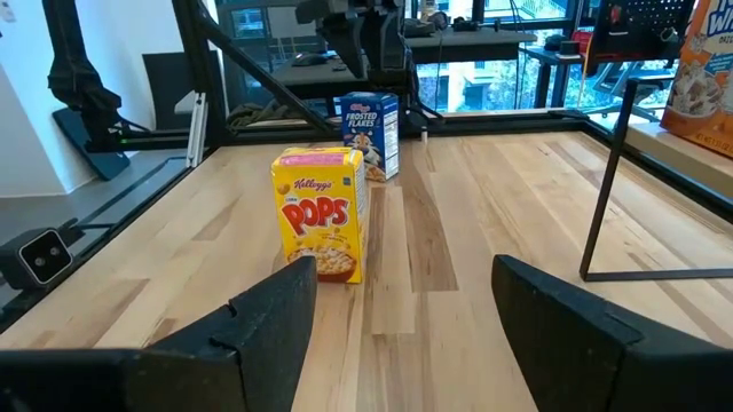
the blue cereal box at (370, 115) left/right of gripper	left
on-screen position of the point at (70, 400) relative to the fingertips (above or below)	below
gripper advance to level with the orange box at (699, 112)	0.14 m
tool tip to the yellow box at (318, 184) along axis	0.21 m
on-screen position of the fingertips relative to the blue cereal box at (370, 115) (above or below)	below
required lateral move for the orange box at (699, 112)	right
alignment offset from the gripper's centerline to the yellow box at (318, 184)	left by 0.06 m, down by 0.04 m
